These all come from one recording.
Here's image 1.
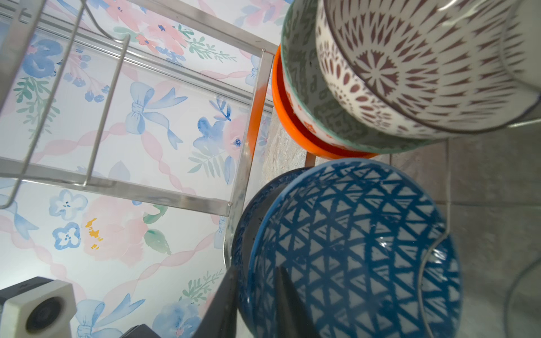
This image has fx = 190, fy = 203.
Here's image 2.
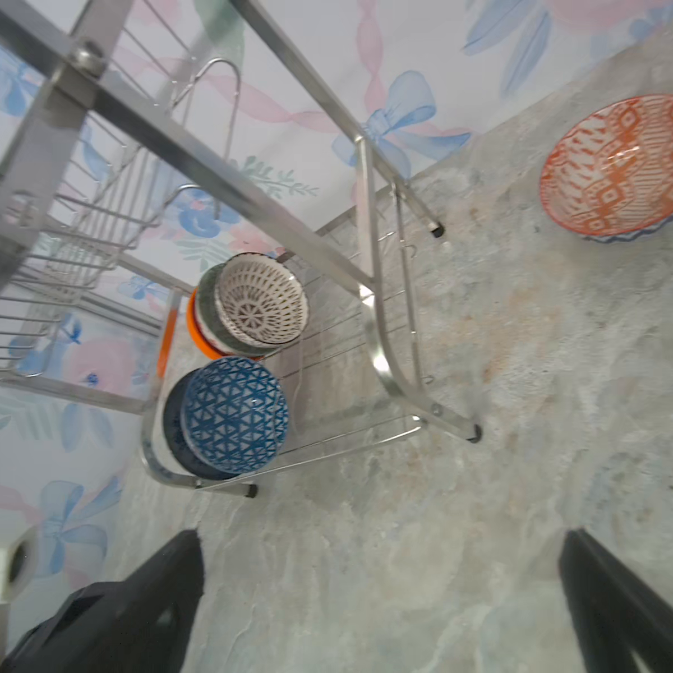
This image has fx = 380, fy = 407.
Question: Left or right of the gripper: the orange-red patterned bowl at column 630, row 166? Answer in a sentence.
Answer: Relative to my fingers, the orange-red patterned bowl at column 630, row 166 is on my right.

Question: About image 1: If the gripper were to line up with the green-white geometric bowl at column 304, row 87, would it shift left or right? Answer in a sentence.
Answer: Relative to the end effector, the green-white geometric bowl at column 304, row 87 falls on the right.

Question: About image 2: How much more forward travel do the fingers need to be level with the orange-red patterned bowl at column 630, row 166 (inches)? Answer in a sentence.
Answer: Projected onto the approach axis, the distance from the fingertips to the orange-red patterned bowl at column 630, row 166 comes to 11.5 in.

